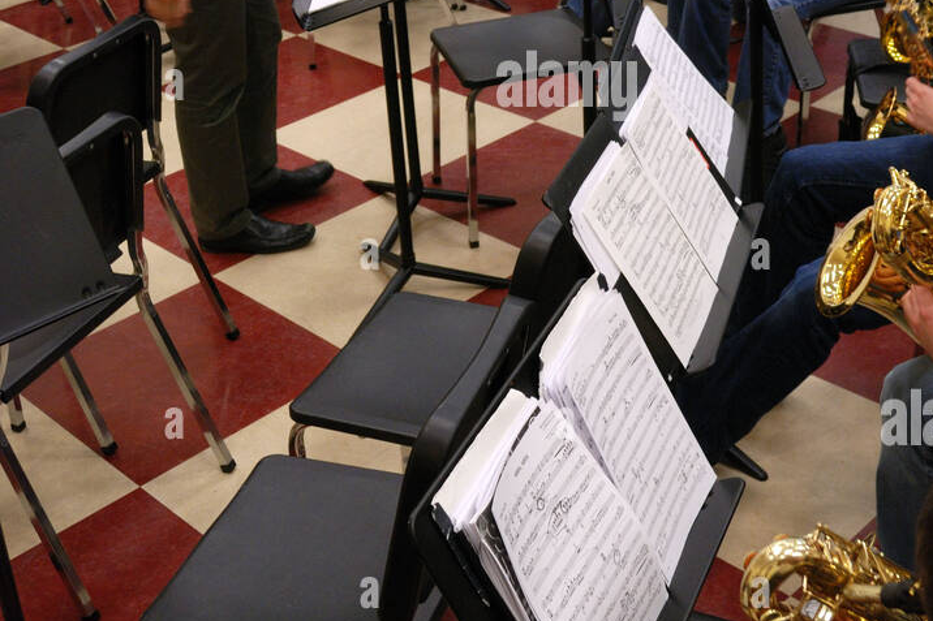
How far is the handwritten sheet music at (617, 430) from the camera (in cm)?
174.4
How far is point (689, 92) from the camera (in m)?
2.36
